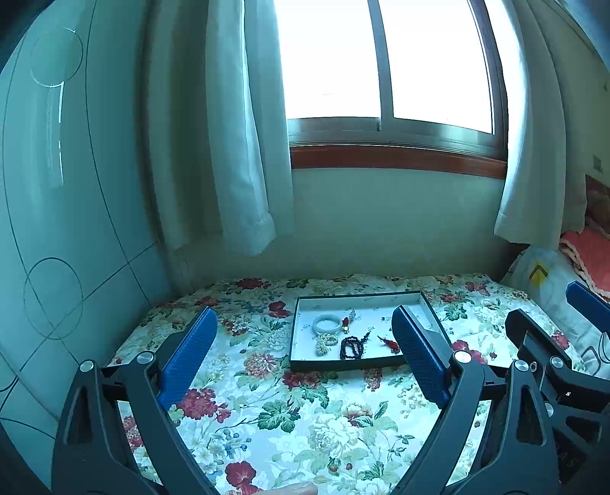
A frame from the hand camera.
Determine whether the dark-rimmed tray seen at <354, 297> is positioned at a distance of less than 88 cm from the camera.
(A) No (B) Yes
Answer: B
I want to know how far the red pendant seen at <389, 344> is from the camera.
(A) 45 cm (B) 64 cm
Answer: A
Depth ordering question: the spot at <315, 107> in front of the floral cloth seen at <305, 426> relative to the camera?
(A) Yes (B) No
Answer: B
The small red charm seen at <346, 322> — depth?
(A) 28 cm (B) 15 cm (C) 98 cm (D) 52 cm
Answer: D
How far is the spot at <480, 105> from me, looking through this camera?
(A) 202 cm (B) 62 cm (C) 137 cm (D) 92 cm
Answer: B
What depth would a depth sensor at the camera report for the spot at <244, 63>?
(A) 21 cm (B) 10 cm (C) 44 cm
Answer: C
Camera-to-spot at <366, 88> range?
(A) 116 cm (B) 68 cm
Answer: B
which one closer to camera, the spot at <316, 120> or the spot at <233, 51>?
(A) the spot at <233, 51> (B) the spot at <316, 120>
Answer: A
